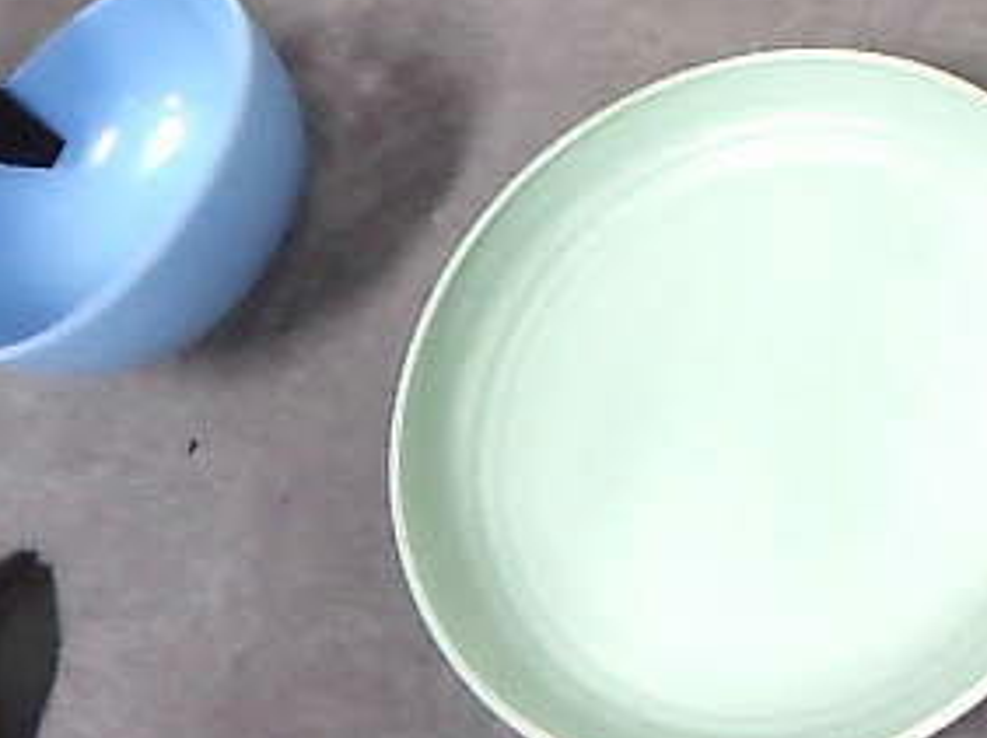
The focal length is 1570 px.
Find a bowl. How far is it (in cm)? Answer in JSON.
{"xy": [134, 190], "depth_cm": 52.6}
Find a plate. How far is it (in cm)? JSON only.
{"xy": [771, 414], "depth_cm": 40.9}
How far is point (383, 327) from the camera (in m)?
0.479
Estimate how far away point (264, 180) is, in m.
0.464
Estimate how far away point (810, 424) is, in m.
0.403
